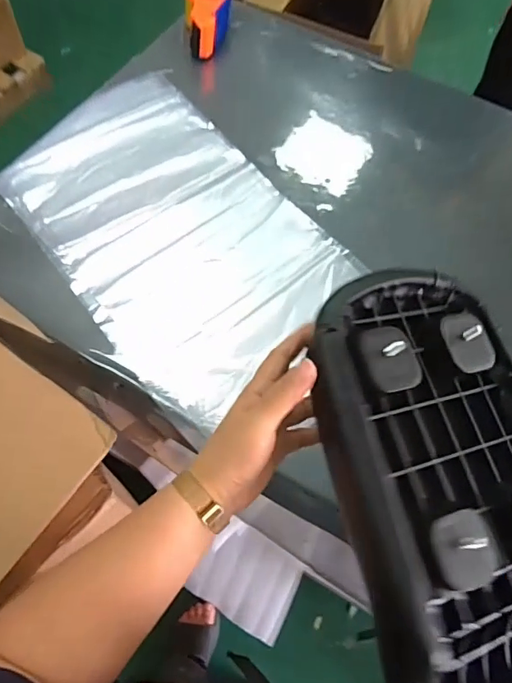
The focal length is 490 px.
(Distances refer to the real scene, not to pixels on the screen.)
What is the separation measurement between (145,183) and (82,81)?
4.444ft

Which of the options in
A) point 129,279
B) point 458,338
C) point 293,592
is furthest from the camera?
point 293,592

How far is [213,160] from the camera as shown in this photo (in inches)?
31.54

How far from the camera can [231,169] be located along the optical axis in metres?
0.787

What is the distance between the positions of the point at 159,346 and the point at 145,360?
27mm

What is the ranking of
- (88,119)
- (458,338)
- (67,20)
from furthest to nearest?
1. (67,20)
2. (88,119)
3. (458,338)

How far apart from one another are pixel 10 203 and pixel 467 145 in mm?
939

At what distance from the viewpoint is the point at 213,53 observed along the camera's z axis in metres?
0.902

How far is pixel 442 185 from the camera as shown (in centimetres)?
116.0

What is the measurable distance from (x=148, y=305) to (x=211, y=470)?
0.367m

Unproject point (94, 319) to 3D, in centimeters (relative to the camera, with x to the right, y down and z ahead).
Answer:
(-21.5, -2.8, 64.6)

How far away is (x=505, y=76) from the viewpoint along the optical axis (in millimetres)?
1204

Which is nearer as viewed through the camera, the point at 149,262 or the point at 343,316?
the point at 343,316

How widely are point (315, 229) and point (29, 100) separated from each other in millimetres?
1423

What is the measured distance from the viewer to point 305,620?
106.4cm

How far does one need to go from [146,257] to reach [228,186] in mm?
173

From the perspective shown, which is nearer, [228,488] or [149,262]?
[228,488]

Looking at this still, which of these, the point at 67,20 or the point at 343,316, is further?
the point at 67,20

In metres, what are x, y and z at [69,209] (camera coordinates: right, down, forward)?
(-0.274, -0.191, 0.726)

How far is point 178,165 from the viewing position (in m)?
0.788

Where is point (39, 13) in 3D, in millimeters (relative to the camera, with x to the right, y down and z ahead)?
(-725, -1087, 1715)

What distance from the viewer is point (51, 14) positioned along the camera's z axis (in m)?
1.738

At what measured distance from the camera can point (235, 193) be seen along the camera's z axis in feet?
2.515
